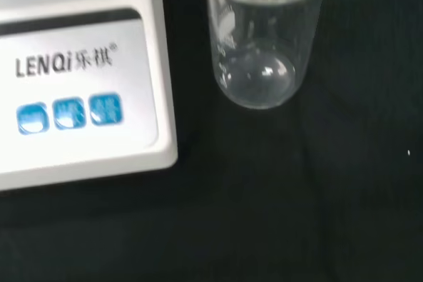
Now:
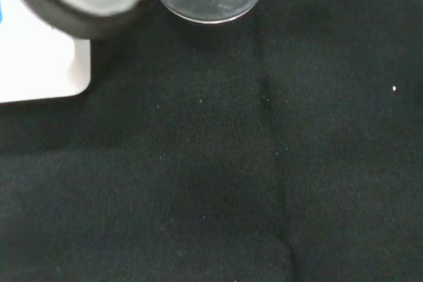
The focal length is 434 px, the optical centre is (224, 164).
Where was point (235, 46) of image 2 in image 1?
[282, 123]
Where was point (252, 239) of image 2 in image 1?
[306, 272]
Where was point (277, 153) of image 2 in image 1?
[320, 205]
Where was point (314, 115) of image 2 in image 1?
[347, 174]
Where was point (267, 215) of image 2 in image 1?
[316, 253]
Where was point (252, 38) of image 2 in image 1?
[294, 117]
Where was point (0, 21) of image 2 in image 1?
[121, 121]
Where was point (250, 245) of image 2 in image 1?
[304, 277]
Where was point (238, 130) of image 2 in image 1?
[289, 188]
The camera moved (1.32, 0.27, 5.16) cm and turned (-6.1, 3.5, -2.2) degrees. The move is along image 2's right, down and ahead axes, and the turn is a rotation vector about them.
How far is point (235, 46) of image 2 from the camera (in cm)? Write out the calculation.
In image 1: (282, 123)
Lens distortion: small
With the camera's turn undone = (282, 123) rotated by (6.1, -3.5, 2.2) degrees = (258, 78)
Disparity in y = 78 - 46 = 32 px
Pixels from centre = 78 - 164 = -86 px
Depth = (focal length * move down - pixels from centre * move ahead) / disparity = (434 * 0.27 - (-86) * 5.16) / 32 = (117.18 - (-443.76)) / 32 = 560.94 / 32 = 17.5 cm
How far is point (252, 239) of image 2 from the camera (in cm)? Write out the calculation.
In image 1: (306, 272)
Lens distortion: small
With the camera's turn undone = (306, 272) rotated by (6.1, -3.5, 2.2) degrees = (274, 226)
Disparity in x = 274 - 252 = 22 px
Pixels from centre = 274 - 224 = 50 px
Depth = (focal length * move right - pixels from centre * move ahead) / disparity = (434 * 1.32 - 50 * 5.16) / 22 = (572.88 - 258) / 22 = 314.88 / 22 = 14.3 cm
